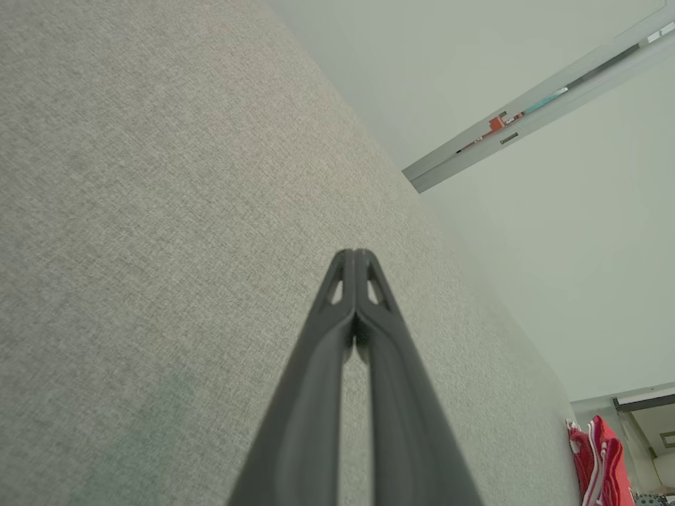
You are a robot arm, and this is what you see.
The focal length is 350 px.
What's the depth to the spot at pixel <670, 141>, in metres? Roughly 0.611 m.
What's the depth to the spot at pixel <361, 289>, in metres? Roughly 0.081 m.
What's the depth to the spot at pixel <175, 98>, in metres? Roughly 0.204 m.
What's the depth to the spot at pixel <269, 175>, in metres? Roughly 0.237 m.
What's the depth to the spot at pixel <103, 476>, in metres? Roughly 0.126 m.
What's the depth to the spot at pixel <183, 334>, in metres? Roughly 0.159 m.
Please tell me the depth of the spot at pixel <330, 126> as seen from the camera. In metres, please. It's roughly 0.335 m from the lens.
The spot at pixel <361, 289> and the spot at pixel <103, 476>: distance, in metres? I'd say 0.127 m.
